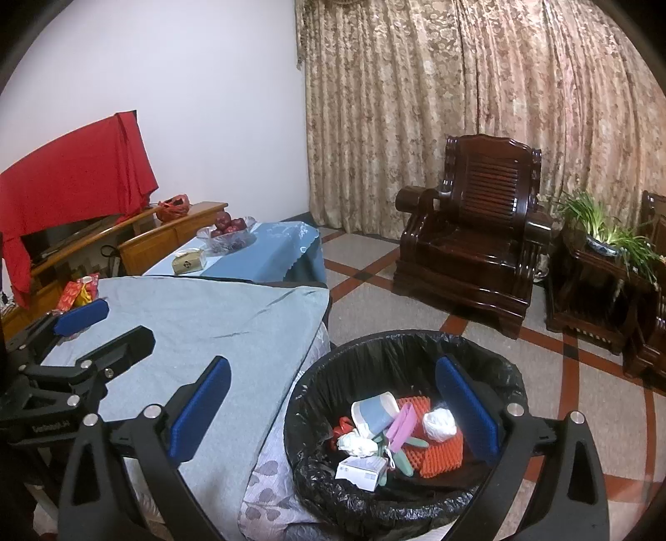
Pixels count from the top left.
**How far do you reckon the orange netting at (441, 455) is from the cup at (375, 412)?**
Around 5.3 inches.

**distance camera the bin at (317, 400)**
Around 14.3 inches.

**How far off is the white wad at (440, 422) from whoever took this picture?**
Around 12.9 inches.

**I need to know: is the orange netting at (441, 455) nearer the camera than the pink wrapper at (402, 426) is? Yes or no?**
Yes.

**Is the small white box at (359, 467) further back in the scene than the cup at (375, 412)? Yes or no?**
No.

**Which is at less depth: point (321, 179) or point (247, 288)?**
Point (247, 288).

